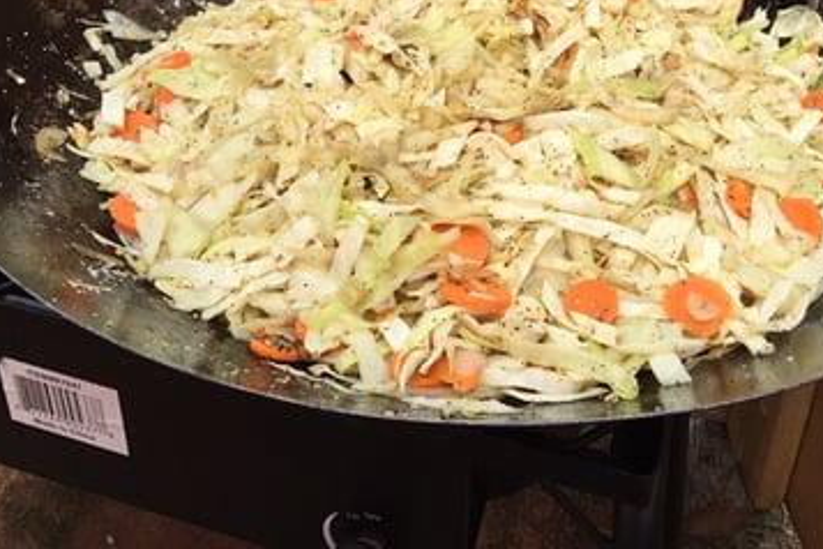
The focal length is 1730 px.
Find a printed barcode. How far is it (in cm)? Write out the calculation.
Position in the image: (63, 404)
Opposite edges: (1, 377), (123, 432)
Span in pixels = sqrt((123 - 1)^2 + (432 - 377)^2) = 134 px
Actual span: about 6.3 cm
Depth = focal length * actual span / span in pixels = 1730 * 6.3 / 134 = 81.3 cm
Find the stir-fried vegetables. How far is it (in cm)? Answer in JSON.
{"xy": [485, 162], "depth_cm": 82.4}
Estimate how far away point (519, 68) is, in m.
0.91
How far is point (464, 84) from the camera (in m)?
0.89
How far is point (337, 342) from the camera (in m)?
0.73
